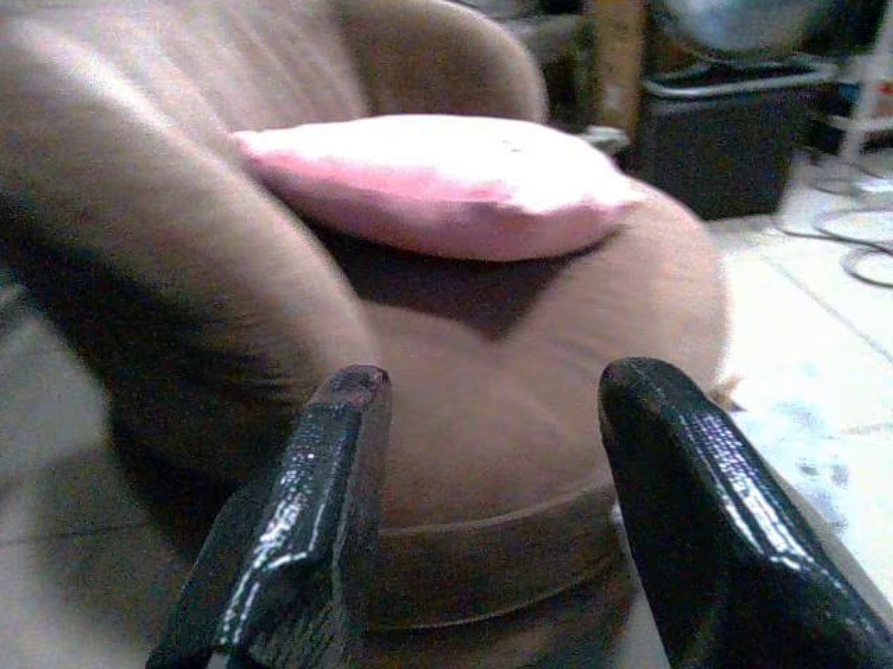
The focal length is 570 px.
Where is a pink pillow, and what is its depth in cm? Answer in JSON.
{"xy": [454, 187], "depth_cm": 50.4}
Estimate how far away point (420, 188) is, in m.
0.525
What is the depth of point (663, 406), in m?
0.077
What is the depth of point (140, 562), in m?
0.831
